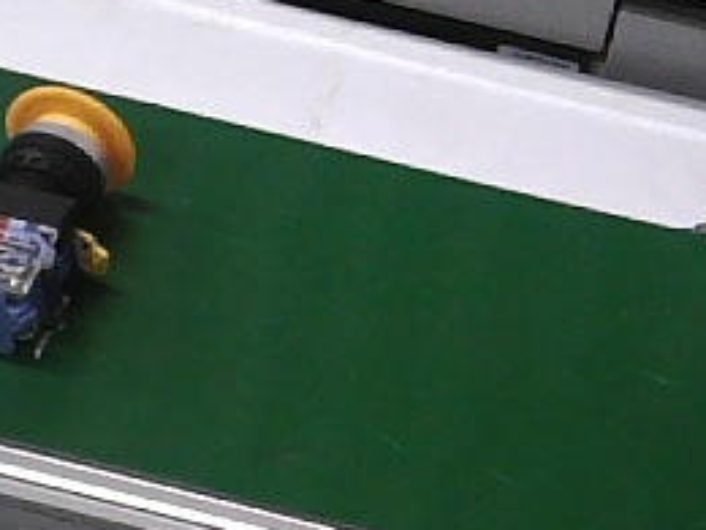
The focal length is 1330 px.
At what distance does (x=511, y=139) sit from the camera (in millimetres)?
566

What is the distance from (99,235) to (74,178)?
21 millimetres

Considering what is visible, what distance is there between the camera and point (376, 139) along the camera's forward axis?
0.558m

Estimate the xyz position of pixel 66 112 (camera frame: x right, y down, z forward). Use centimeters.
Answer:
(-8.3, -4.4, 40.1)

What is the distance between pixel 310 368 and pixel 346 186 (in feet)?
0.264

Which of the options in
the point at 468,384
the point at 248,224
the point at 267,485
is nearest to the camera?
the point at 267,485

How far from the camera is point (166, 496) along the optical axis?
1.110ft

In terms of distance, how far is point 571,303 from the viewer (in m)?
0.398

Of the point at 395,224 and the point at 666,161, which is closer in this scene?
the point at 395,224

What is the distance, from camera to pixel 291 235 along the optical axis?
41.0 cm

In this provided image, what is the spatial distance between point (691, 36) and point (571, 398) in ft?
0.887

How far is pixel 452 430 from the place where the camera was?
0.358 metres

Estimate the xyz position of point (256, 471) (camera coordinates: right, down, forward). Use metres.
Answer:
(-0.025, 0.053, 0.342)

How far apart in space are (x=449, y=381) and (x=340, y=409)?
0.033 metres

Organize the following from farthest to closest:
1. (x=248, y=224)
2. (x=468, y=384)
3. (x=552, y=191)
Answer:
1. (x=552, y=191)
2. (x=248, y=224)
3. (x=468, y=384)

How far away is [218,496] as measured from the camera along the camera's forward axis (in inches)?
13.25

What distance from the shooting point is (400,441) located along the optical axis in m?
0.354

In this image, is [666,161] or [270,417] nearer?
[270,417]

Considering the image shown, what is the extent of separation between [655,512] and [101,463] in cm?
14.4

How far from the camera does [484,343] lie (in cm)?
38.3

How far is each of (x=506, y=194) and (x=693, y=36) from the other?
199 millimetres

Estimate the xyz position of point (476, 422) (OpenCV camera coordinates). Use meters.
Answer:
(0.034, 0.043, 0.361)

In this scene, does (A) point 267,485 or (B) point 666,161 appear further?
(B) point 666,161
